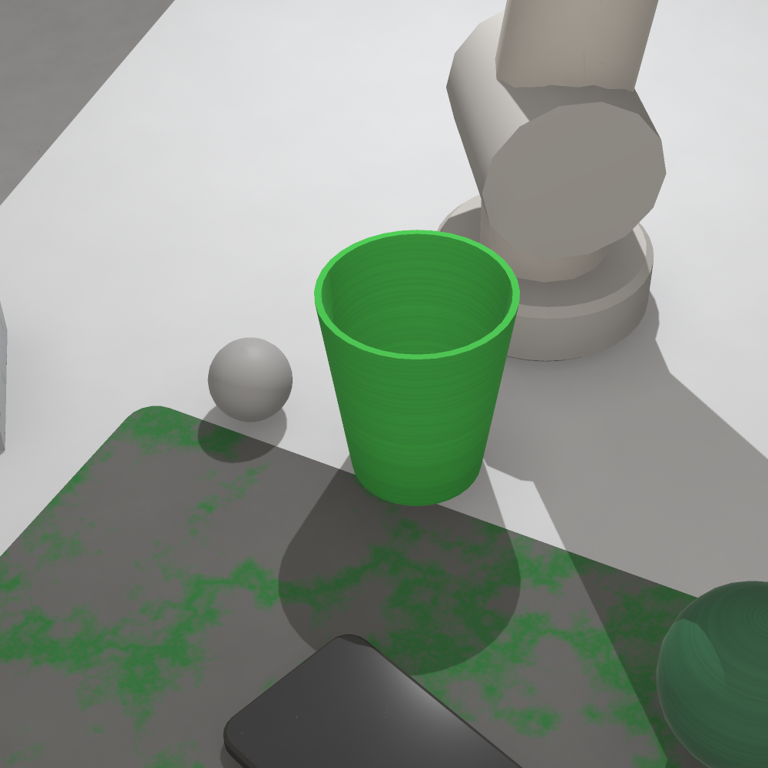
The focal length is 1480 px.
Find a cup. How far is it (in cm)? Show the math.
Pixel: (420, 398)
Endpoints: (371, 492), (431, 231)
Size in pixels = √((431 - 371)² + (492 - 231)²) = 268 px
Physical size ≈ 12.0 cm
Distance from the camera = focal length · physical size / size in pixels = 1480 · 12.0 / 268 = 66.3 cm
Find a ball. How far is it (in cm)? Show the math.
Pixel: (249, 379)
Endpoints: (212, 361), (287, 398)
Size in pixels = √((287 - 212)² + (398 - 361)²) = 84 px
Physical size ≈ 3.9 cm
Distance from the camera = focal length · physical size / size in pixels = 1480 · 3.9 / 84 = 68.7 cm
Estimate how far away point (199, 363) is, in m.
0.736
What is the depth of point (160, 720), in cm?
58.0
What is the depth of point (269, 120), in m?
0.900
